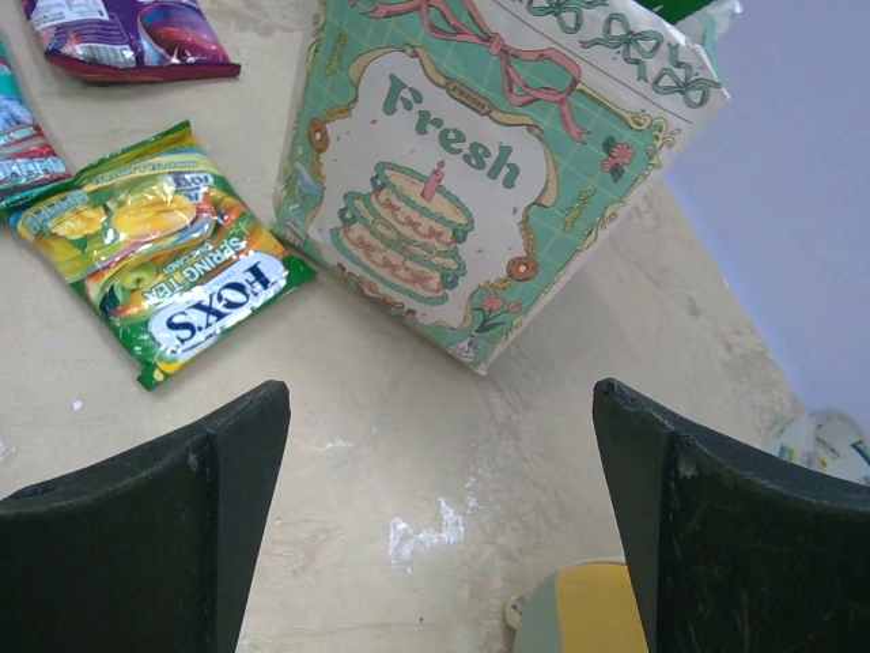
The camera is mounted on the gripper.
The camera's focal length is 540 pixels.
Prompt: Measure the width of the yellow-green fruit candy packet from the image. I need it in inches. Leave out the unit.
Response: 4.9

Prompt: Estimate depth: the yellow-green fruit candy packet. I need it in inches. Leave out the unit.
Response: 14.0

